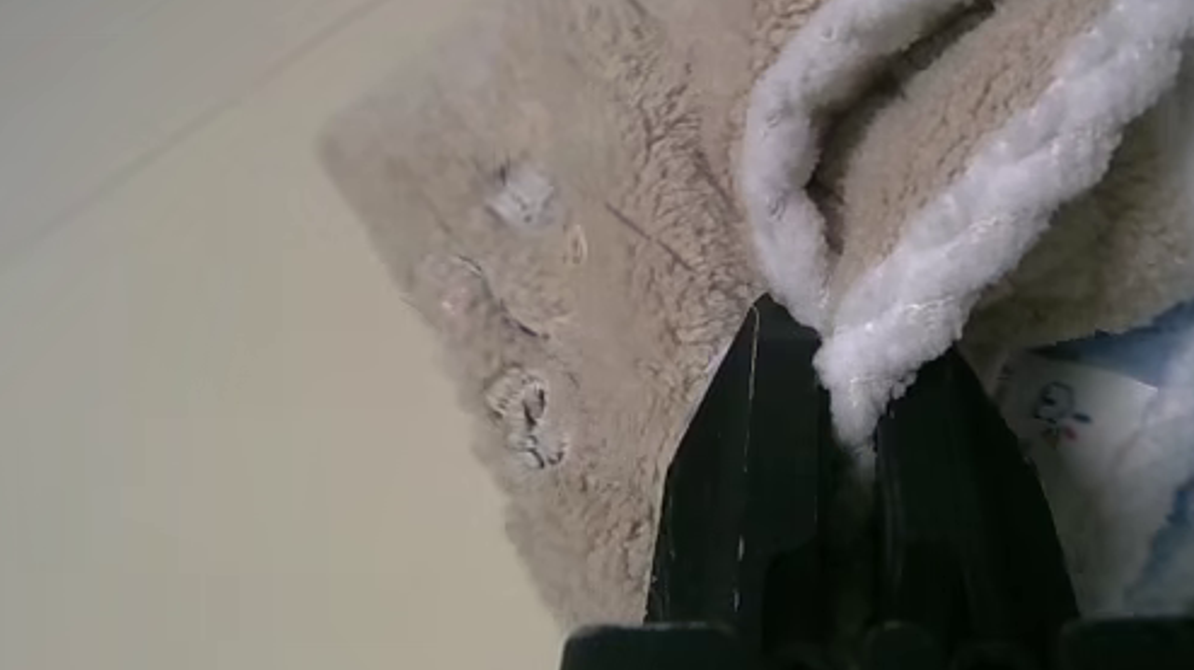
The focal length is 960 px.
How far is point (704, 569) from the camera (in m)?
0.08
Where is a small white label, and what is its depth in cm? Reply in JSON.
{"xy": [1062, 405], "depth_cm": 11.9}
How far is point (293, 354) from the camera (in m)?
0.31
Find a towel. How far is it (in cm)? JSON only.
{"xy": [820, 49], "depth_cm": 11.5}
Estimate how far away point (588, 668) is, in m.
0.06
